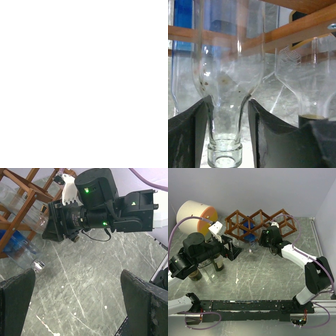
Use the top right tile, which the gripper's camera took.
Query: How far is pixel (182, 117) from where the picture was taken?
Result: Around 9.1 cm.
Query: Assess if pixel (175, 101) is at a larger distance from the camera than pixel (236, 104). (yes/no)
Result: Yes.
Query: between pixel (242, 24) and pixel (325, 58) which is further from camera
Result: Pixel (325, 58).
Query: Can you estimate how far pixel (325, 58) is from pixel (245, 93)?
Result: Around 7.7 cm.
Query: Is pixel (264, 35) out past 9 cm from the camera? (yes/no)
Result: Yes.
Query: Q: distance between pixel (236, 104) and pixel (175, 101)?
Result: Around 10.1 cm.
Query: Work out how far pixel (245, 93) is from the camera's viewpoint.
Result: Around 12.0 cm.
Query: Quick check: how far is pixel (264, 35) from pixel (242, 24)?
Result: Around 2.3 cm.
